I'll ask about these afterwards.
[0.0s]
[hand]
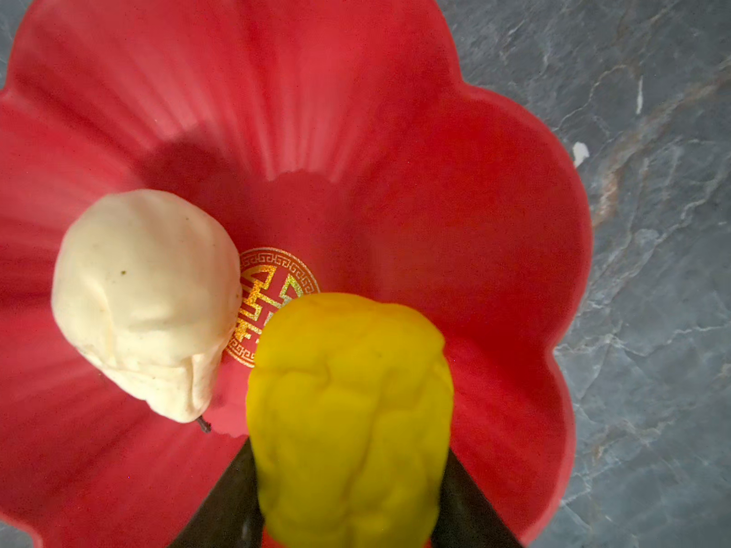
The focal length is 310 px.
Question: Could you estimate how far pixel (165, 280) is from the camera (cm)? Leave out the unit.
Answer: 10.1

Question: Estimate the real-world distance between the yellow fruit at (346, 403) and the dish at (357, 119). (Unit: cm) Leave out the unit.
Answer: 10.7

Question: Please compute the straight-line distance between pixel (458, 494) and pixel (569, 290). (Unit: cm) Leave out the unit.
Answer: 7.0

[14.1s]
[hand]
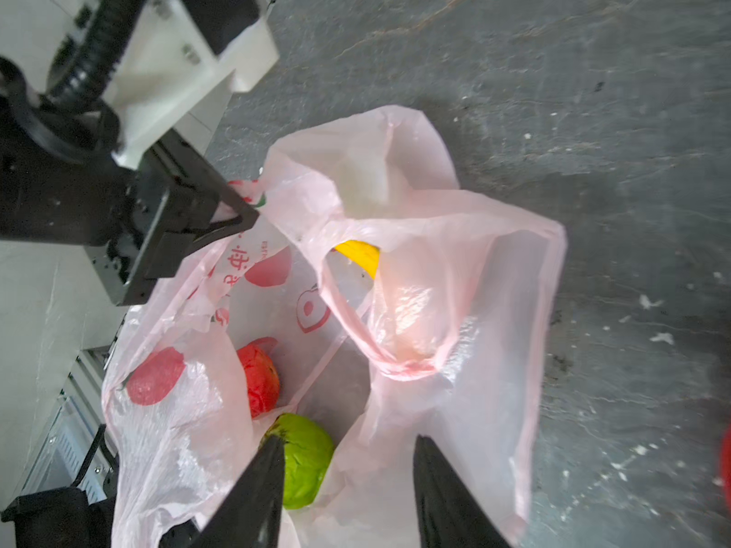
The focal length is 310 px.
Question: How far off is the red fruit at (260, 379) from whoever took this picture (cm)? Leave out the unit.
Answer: 30.8

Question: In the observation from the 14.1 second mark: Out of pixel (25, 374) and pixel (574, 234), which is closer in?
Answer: pixel (574, 234)

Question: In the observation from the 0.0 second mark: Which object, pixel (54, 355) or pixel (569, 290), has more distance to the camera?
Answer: pixel (54, 355)

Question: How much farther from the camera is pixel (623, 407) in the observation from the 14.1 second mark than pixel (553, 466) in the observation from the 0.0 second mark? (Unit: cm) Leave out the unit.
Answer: 11.5

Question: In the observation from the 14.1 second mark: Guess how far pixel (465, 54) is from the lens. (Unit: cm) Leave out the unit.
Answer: 34.2

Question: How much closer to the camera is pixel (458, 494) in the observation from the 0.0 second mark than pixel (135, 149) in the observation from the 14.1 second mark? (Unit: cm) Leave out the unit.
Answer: 5.7

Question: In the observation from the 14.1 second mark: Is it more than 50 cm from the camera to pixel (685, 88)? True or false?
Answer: false

